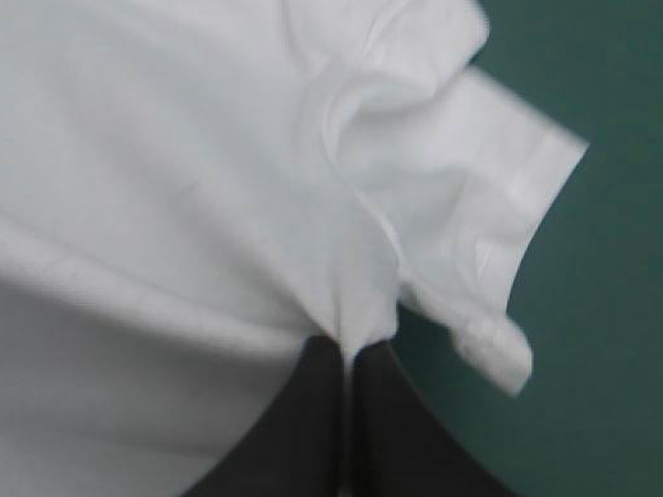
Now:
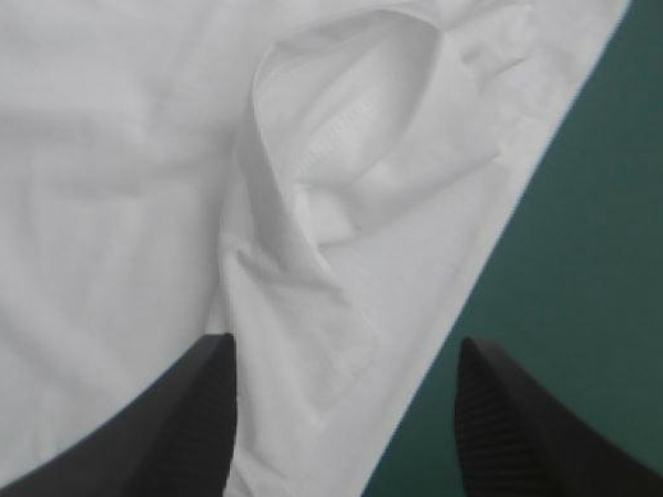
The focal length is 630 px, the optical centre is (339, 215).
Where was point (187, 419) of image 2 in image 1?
on the gripper
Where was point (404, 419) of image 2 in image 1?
out of view
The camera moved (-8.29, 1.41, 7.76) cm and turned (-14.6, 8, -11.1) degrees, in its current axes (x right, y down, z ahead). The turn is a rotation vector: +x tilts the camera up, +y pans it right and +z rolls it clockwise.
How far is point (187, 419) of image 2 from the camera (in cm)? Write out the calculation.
In image 1: it moves with the camera, so can't triangulate
Estimated depth ≈ 8.9 cm
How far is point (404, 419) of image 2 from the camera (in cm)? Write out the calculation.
In image 1: out of view, so can't triangulate
Estimated depth ≈ 26.3 cm
